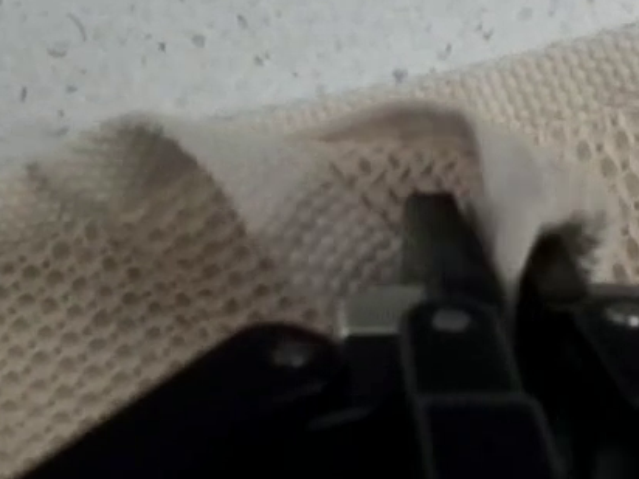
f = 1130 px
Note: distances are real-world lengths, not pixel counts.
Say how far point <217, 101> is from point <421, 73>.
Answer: 4.4 cm
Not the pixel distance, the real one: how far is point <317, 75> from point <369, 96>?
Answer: 1.6 cm
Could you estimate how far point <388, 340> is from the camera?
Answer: 12.7 cm
